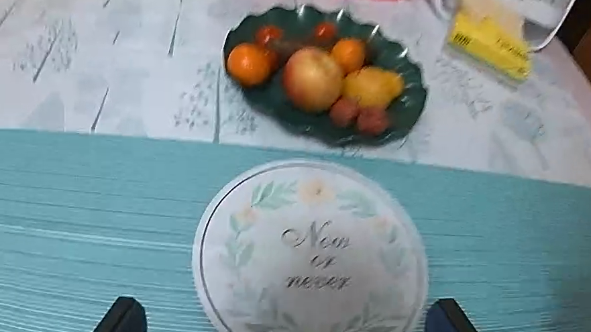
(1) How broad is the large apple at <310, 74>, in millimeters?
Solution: 63
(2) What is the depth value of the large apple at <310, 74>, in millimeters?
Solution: 387
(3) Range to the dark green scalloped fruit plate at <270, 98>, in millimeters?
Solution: 425
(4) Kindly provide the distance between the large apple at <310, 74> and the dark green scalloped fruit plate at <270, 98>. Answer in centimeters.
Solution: 5.7
